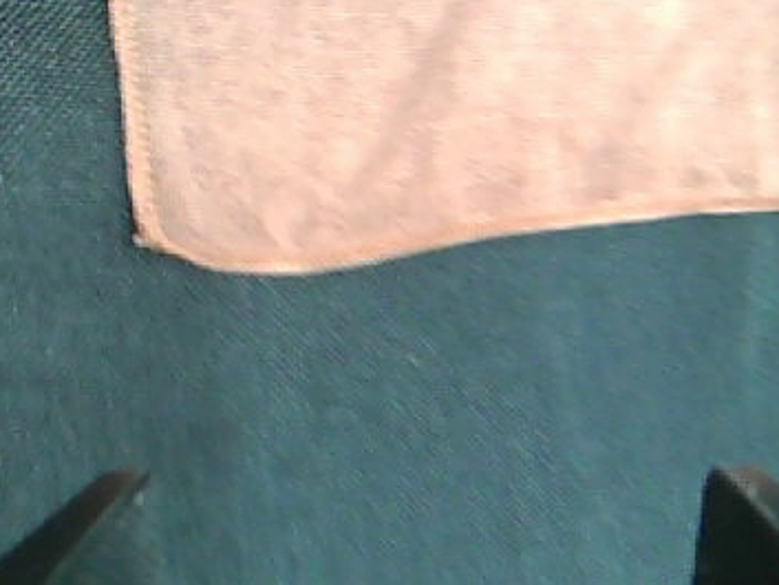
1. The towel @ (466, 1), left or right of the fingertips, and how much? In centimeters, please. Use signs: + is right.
+1.6
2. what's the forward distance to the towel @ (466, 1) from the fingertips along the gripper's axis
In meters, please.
0.249
